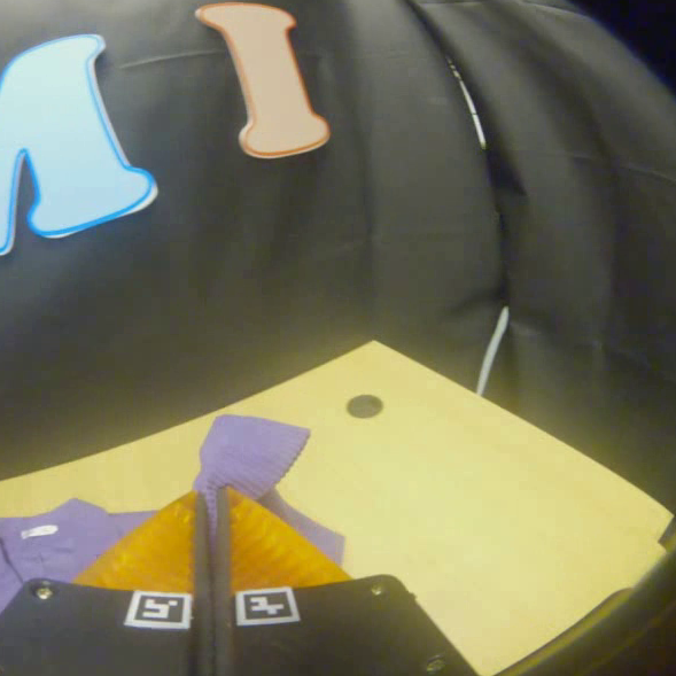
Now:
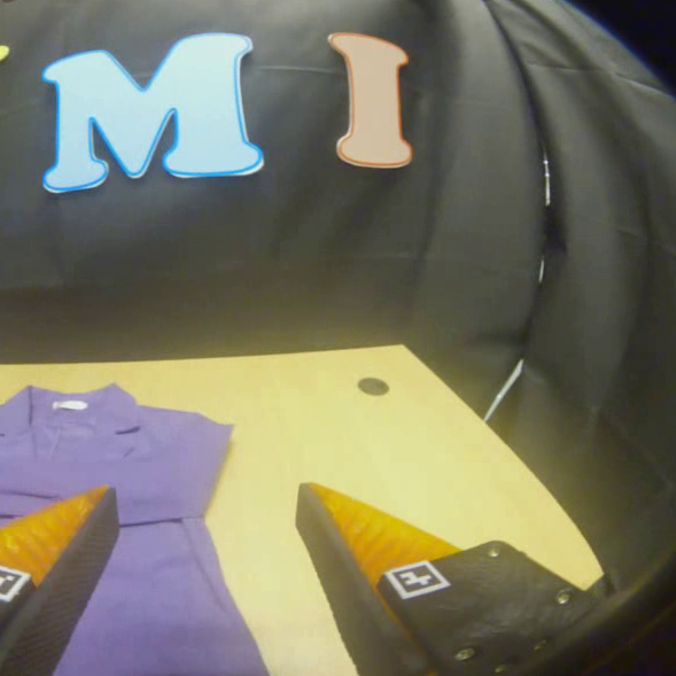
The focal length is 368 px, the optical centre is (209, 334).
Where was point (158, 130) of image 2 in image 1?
[13, 183]
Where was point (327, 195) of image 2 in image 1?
[245, 204]
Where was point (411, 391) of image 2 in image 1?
[407, 399]
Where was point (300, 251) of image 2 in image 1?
[232, 281]
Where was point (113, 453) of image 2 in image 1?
hidden
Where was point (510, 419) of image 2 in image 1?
[511, 384]
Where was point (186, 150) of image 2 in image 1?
[55, 200]
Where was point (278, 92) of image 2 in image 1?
[150, 92]
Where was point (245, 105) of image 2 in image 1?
[112, 119]
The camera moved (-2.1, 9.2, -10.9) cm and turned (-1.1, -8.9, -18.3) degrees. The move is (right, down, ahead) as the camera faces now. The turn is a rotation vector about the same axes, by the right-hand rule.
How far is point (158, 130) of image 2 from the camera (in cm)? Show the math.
In image 1: (13, 183)
Lens distortion: too large to triangulate
Estimated depth ≈ 47.6 cm
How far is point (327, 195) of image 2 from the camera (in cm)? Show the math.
In image 1: (245, 204)
Lens distortion: too large to triangulate
Estimated depth ≈ 54.5 cm
